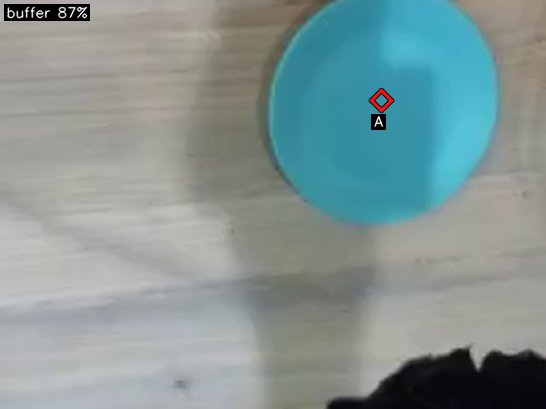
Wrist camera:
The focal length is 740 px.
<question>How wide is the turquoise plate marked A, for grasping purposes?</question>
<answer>Looks like 11.5 centimetres.</answer>
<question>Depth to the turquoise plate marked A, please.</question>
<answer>Looks like 36.2 centimetres.</answer>
